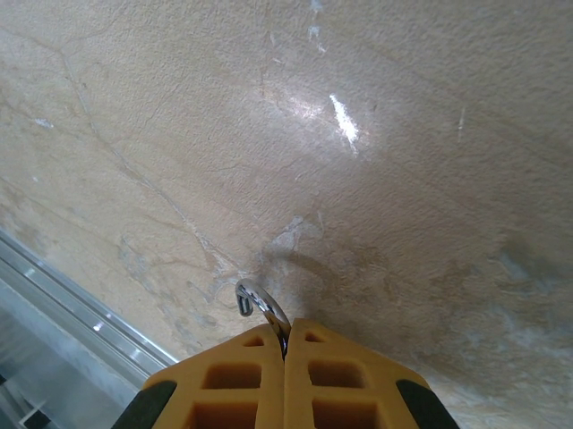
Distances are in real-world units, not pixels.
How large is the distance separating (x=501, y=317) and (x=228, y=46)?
0.249 feet

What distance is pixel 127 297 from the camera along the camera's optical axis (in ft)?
0.521

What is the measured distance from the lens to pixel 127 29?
0.264 ft

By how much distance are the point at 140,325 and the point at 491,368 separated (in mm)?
149

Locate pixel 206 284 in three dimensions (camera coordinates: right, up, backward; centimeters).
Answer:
(-2.6, -2.4, -11.9)

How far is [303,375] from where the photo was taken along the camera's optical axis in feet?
0.216

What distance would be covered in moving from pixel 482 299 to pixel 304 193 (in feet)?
0.137

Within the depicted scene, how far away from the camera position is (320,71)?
0.205ft

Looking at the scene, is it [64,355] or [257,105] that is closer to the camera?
[257,105]

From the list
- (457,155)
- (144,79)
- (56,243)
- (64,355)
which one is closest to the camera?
(457,155)

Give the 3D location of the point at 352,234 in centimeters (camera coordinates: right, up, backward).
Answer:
(1.5, -0.5, -7.7)

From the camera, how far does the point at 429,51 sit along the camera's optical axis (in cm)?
5.3

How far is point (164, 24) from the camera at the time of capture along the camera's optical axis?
2.93 inches

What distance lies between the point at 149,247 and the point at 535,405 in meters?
0.118

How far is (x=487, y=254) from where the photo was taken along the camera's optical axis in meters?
0.064

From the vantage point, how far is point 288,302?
0.101 m

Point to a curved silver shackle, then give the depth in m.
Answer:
(260, 304), 0.090 m

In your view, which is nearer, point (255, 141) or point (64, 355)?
point (255, 141)
